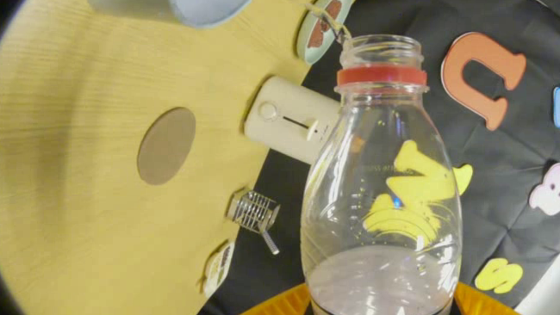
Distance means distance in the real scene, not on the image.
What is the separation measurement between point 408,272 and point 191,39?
306mm

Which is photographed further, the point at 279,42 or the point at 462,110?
the point at 462,110

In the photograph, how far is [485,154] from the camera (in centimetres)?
74.6

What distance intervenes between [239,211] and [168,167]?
29.9 cm

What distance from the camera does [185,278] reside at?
0.586m

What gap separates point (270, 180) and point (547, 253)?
1280 millimetres

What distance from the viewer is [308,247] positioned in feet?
0.325

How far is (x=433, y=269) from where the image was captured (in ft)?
0.253

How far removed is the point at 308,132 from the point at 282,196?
17.60 inches

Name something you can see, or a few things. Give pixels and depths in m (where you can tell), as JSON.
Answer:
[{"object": "round coaster", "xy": [166, 145], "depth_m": 0.332}, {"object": "tabletop", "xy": [73, 213]}, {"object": "bottle", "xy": [382, 213], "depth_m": 0.082}]

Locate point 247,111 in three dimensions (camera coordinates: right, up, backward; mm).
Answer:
(-64, 97, -525)

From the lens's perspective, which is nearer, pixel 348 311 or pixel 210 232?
pixel 348 311

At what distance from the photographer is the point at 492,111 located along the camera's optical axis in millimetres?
710

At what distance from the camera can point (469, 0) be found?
636mm

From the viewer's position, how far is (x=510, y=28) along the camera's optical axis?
0.625m

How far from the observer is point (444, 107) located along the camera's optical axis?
73.4 centimetres

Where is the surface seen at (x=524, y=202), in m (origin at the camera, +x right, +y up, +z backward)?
(0.899, -0.195, -0.756)

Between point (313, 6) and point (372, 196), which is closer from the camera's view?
point (372, 196)
